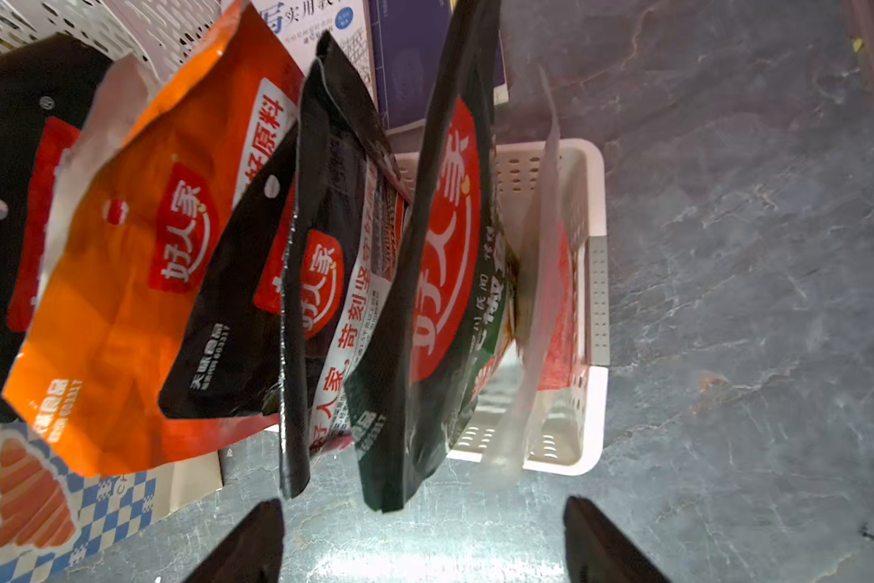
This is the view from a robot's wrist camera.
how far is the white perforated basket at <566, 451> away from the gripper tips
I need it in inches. 8.0 inches
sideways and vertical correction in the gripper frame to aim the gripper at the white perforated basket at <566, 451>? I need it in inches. 4.0 inches right, 4.5 inches down
